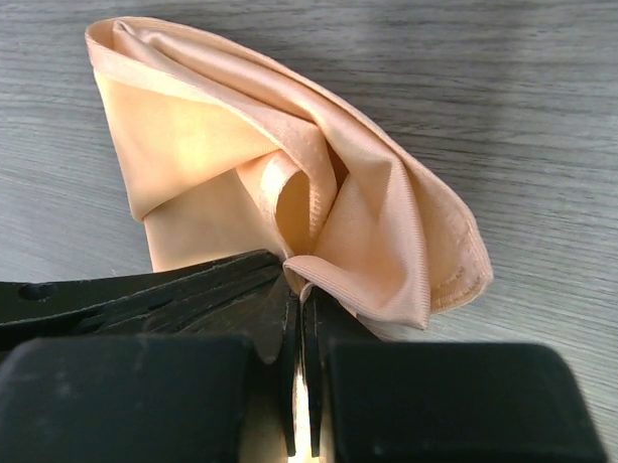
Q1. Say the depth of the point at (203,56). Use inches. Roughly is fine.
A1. 5 in

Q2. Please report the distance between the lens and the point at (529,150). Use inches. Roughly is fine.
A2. 4 in

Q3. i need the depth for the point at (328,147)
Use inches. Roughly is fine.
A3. 5 in

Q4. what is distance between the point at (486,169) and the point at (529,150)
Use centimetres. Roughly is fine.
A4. 1 cm

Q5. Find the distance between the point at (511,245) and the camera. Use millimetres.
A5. 118 mm

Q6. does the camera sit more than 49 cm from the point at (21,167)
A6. no

